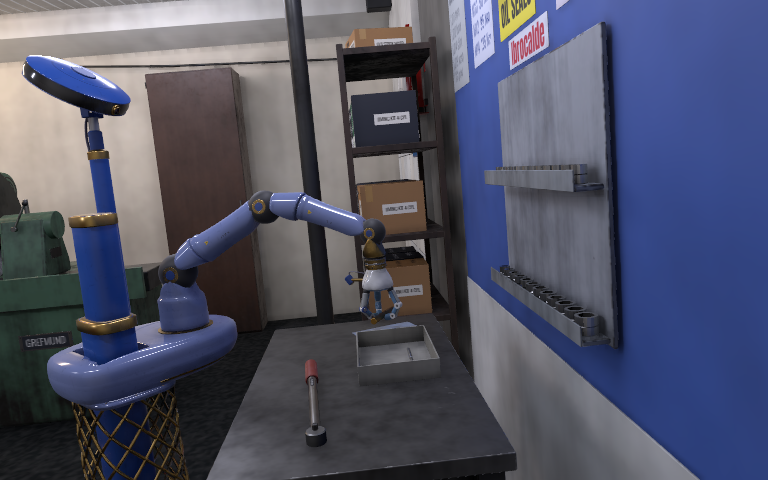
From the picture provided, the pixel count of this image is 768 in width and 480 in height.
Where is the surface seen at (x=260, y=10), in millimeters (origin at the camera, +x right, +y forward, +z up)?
(-1019, 4750, 1894)

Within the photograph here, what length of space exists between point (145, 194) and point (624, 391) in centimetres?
486.0

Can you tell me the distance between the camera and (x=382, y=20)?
4.94 m

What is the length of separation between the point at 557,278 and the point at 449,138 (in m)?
1.64

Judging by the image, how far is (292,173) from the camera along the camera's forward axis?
17.120 feet

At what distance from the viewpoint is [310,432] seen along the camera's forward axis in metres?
1.10

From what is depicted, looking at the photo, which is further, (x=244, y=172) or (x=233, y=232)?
(x=244, y=172)

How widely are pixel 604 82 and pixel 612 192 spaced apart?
20.1 centimetres

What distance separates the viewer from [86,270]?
1.51 metres

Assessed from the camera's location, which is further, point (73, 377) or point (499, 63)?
point (499, 63)

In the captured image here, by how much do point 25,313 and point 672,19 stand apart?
11.696 ft

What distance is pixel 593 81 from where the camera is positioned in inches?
42.61

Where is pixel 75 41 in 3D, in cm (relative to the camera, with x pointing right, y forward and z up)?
(-256.2, 477.9, 164.8)

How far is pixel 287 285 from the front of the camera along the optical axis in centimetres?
533.6

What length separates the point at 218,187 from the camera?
4.83 m

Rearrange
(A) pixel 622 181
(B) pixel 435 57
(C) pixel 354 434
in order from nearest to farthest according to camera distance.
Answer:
(A) pixel 622 181
(C) pixel 354 434
(B) pixel 435 57

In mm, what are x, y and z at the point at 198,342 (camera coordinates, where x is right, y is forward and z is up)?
(-525, 1629, -290)

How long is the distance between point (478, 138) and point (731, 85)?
1425 millimetres

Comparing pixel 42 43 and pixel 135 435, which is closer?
pixel 135 435

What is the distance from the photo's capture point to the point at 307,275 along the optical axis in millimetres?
5336

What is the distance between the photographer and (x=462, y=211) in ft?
9.00

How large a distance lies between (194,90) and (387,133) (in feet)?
8.80

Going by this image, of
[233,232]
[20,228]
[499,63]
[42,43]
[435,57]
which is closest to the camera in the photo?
[233,232]
